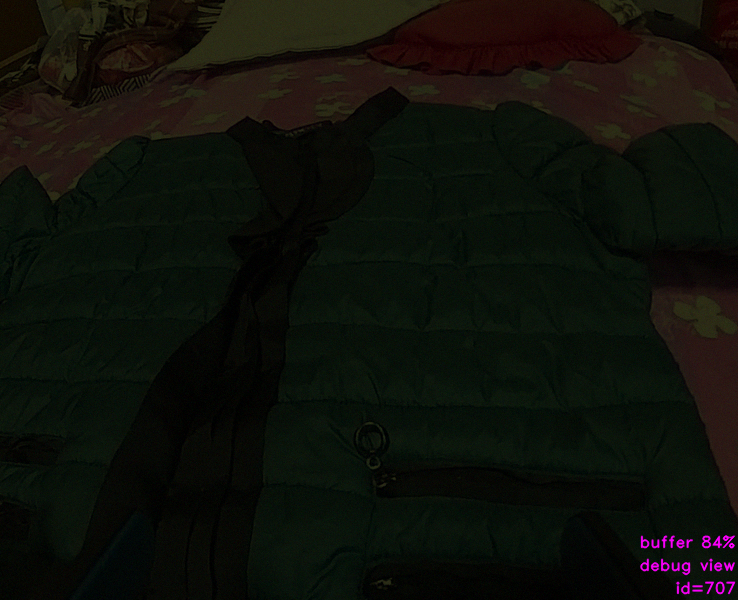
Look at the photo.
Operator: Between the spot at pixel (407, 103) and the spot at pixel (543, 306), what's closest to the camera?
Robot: spot at pixel (543, 306)
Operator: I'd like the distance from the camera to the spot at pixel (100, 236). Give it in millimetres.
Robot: 339
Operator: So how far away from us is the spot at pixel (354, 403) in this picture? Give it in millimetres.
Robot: 209
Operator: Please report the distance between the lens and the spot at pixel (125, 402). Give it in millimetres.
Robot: 215
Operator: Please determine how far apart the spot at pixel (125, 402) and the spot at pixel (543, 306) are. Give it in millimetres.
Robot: 214
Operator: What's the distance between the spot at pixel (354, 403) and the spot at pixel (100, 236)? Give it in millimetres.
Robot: 258
